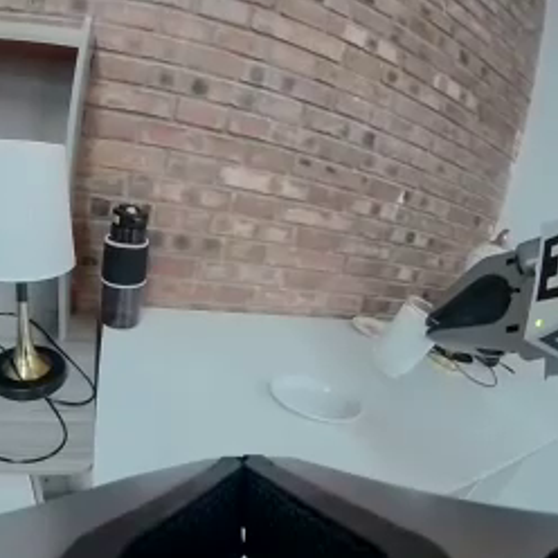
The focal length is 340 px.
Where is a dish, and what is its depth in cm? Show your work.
Pixel: (318, 397)
Opposite edges: (271, 380), (353, 417)
Size in pixels = √((353 - 271)² + (417 - 380)²) = 90 px
Actual size ≈ 16.5 cm
Depth = focal length × actual size / size in pixels = 340 × 16.5 / 90 = 62.3 cm
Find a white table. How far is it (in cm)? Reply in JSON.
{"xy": [199, 365], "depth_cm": 64.3}
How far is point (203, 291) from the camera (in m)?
0.854
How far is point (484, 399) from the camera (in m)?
0.735
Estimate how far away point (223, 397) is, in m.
0.570
